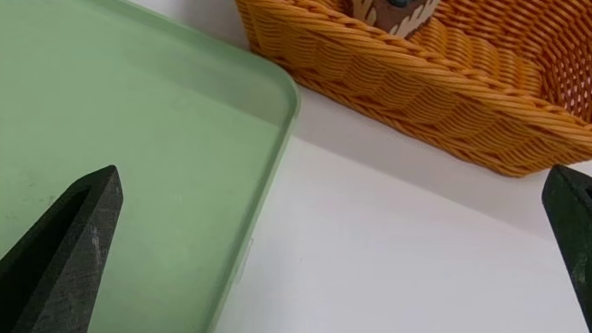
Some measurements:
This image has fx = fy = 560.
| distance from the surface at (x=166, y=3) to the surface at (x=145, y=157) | 13.9 cm. |
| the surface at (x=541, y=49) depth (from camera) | 46.7 cm. |
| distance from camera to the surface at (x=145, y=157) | 33.0 cm. |
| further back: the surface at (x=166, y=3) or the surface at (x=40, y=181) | The surface at (x=166, y=3). |
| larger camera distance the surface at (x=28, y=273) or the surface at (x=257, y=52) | The surface at (x=257, y=52). |
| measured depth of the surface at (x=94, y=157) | 32.0 cm. |
